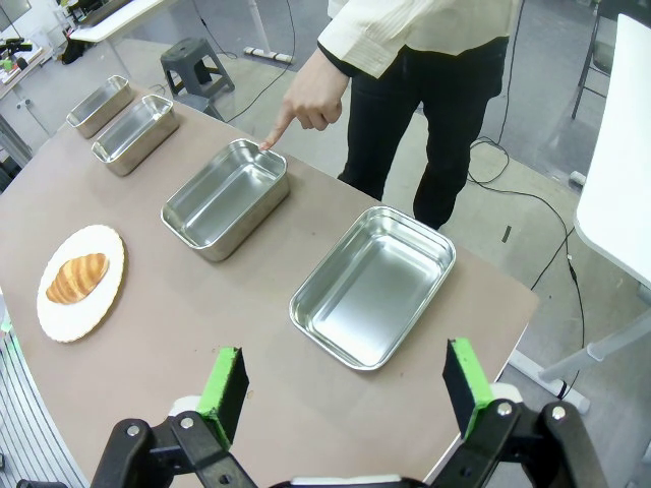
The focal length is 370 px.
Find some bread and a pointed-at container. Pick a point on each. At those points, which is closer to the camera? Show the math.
Bread: at (78, 278), depth ~ 50.2 cm
Pointed-at container: at (224, 198), depth ~ 57.0 cm
Comparison: 50.2 < 57.0
Closer to the camera: bread
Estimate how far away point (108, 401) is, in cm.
43.0
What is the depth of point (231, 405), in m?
0.12
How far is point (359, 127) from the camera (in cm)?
100.4
